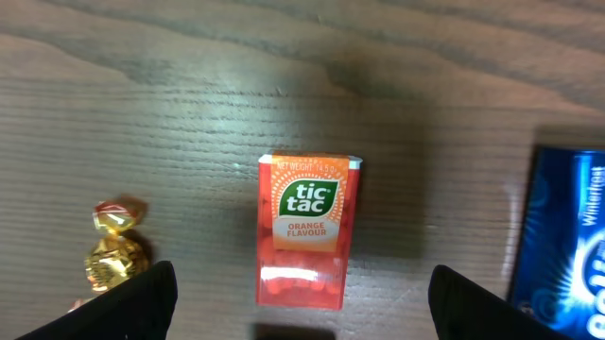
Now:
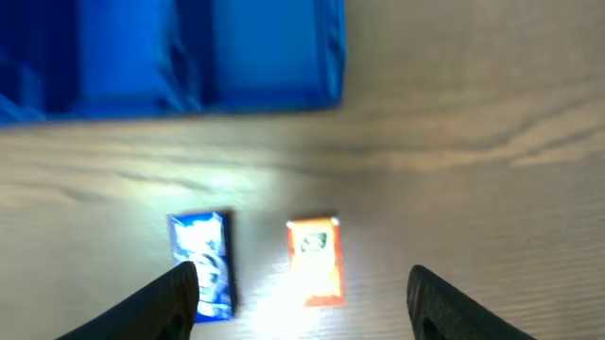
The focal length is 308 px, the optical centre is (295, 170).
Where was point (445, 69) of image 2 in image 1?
out of view
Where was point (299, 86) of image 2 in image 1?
out of view
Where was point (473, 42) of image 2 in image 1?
out of view
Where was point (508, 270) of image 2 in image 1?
out of view
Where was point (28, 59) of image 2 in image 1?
out of view
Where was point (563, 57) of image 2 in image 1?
out of view
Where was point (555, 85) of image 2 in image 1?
out of view
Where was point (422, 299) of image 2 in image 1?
on the gripper
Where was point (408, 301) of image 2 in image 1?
on the gripper
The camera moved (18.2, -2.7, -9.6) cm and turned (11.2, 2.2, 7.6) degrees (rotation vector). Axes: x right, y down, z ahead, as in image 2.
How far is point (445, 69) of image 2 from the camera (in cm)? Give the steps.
In image 1: out of view, so can't triangulate
Depth ≈ 23.4 cm
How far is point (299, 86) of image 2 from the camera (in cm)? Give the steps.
In image 1: out of view, so can't triangulate
Depth ≈ 22.3 cm
